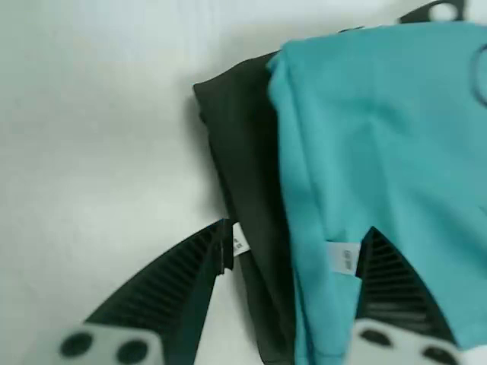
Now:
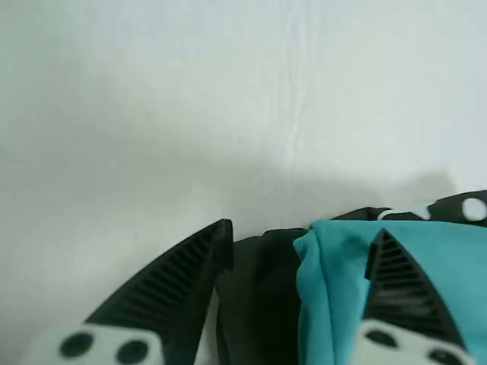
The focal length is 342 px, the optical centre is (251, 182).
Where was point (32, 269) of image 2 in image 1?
[18, 159]
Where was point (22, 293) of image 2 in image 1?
[18, 180]
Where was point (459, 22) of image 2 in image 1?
out of view
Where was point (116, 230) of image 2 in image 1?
[74, 109]
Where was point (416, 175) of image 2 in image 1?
out of view
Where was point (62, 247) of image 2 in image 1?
[35, 135]
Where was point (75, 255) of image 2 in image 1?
[48, 139]
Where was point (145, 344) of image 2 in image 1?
on the gripper
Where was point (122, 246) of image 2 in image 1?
[84, 122]
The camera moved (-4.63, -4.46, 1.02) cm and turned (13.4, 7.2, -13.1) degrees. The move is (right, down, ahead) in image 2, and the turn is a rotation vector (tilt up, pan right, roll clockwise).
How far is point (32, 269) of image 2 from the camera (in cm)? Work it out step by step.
In image 1: (18, 159)
Lens distortion: small
With the camera's turn undone = (18, 159) rotated by (-13.4, -7.2, 13.1) degrees = (-46, 178)
Parallax in y = 178 - 269 = -91 px
Pixels from centre = 178 - 182 = -4 px
Depth = (focal length * move down - pixels from centre * move ahead) / parallax = (342 * (-4.46) - (-4) * 1.02) / (-91) = (-1525.32 - (-4.08)) / (-91) = -1521.24 / (-91) = 16.7 cm
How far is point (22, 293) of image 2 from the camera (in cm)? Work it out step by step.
In image 1: (18, 180)
Lens distortion: small
With the camera's turn undone = (18, 180) rotated by (-13.4, -7.2, 13.1) degrees = (-55, 200)
Parallax in y = 200 - 293 = -93 px
Pixels from centre = 200 - 182 = 18 px
Depth = (focal length * move down - pixels from centre * move ahead) / parallax = (342 * (-4.46) - 18 * 1.02) / (-93) = (-1525.32 - 18.36) / (-93) = -1543.68 / (-93) = 16.6 cm
